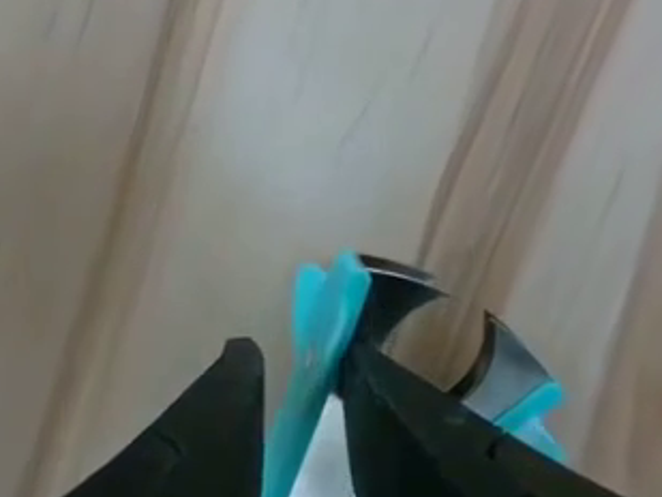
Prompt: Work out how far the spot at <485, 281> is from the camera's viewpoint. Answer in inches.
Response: 6.3 in

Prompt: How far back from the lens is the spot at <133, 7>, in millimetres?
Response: 134 mm

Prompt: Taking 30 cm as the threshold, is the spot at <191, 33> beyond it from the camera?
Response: no

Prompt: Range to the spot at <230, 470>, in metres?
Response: 0.066 m

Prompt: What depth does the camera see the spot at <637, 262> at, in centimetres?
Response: 16.9 cm

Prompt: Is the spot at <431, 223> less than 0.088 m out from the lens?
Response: no

